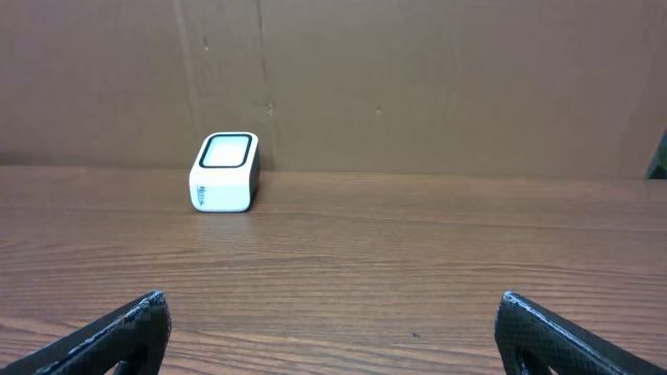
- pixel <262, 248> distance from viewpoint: 42.6 centimeters
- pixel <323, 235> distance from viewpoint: 44.7 centimeters
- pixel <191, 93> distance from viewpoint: 60.6 centimeters
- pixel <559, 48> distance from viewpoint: 51.7 centimeters
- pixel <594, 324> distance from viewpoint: 31.1 centimeters
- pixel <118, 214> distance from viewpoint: 50.9 centimeters
